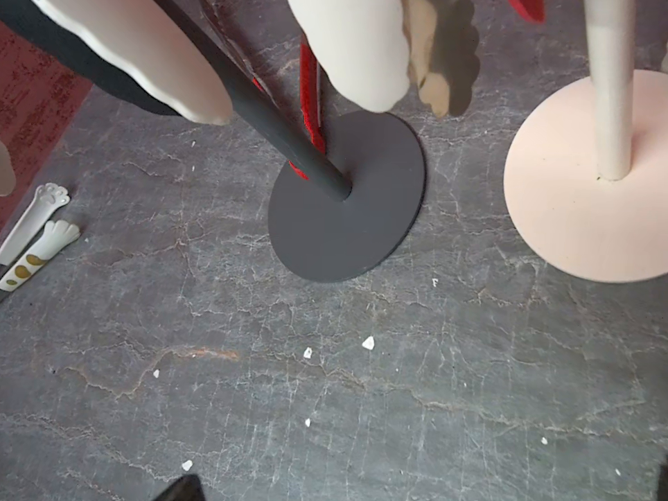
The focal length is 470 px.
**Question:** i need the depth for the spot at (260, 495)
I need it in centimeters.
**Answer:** Maybe 32.8 centimeters.

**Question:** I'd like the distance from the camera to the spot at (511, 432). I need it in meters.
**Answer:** 0.253 meters.

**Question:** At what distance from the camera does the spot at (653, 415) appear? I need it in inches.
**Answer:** The spot at (653, 415) sits about 8.5 inches away.

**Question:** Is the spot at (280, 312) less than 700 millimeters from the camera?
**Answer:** Yep

